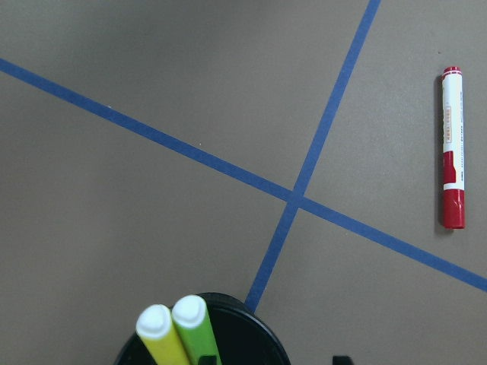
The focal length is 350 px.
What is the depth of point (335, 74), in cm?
31.1
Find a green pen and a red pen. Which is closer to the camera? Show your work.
Green pen: pixel (190, 311), depth: about 15.6 cm
Red pen: pixel (453, 174), depth: about 28.9 cm
Comparison: 15.6 < 28.9
Answer: green pen
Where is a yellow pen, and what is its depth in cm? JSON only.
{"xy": [156, 331], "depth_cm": 15.1}
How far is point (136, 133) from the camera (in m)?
0.29
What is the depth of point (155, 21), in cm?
31.2
